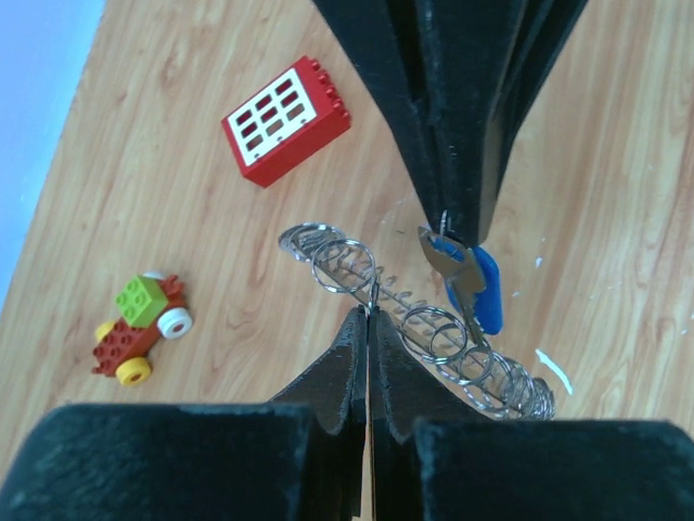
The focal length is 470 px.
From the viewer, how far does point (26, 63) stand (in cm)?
55.8

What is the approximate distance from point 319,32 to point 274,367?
11.87 inches

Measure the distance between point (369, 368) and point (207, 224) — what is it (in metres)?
0.378

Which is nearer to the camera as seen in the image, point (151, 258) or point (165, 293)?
point (165, 293)

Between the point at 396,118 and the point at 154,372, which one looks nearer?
the point at 396,118

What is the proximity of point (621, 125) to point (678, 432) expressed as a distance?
1.072ft

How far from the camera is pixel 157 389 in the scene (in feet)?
1.438

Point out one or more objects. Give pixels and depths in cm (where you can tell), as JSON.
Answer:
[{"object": "white window grid", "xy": [285, 119]}, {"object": "keyring", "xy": [415, 326]}, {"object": "small dark metal key", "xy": [451, 271]}, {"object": "red-yellow-green toy car", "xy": [140, 326], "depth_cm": 41.1}]

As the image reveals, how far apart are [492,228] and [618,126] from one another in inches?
4.15

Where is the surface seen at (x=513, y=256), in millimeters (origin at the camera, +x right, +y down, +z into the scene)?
(115, -3, 316)

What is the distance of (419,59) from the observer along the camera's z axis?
0.084 m

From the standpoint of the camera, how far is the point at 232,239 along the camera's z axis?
0.431 meters

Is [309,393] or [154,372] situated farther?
[154,372]

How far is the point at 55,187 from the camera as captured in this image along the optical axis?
0.565 m

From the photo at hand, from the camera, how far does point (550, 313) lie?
0.299 meters

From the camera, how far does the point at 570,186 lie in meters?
0.308

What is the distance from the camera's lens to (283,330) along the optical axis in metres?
0.389

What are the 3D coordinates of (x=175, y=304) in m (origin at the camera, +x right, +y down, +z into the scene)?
(-0.152, 0.039, 0.423)
